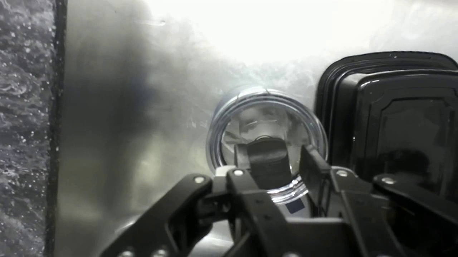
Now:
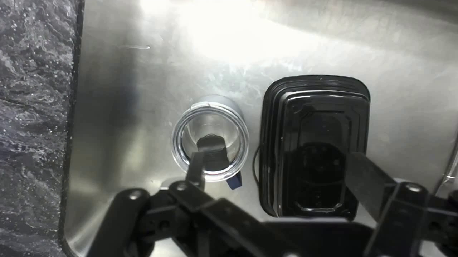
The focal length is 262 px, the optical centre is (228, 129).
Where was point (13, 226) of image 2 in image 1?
out of view
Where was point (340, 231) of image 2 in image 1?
on the gripper
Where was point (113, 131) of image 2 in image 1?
[120, 137]
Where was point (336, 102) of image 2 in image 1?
[432, 85]
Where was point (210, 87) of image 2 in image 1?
[246, 74]
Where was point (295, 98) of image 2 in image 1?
[373, 82]
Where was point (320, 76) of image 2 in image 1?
[395, 53]
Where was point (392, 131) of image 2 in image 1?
out of view
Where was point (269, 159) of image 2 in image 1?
hidden
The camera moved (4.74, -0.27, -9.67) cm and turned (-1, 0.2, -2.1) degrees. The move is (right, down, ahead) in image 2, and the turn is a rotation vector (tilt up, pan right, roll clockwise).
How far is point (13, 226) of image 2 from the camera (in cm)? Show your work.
Match in image 1: out of view, so can't triangulate
Depth ≈ 29.1 cm
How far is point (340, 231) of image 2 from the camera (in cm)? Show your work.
Match in image 1: it moves with the camera, so can't triangulate
Depth ≈ 9.1 cm
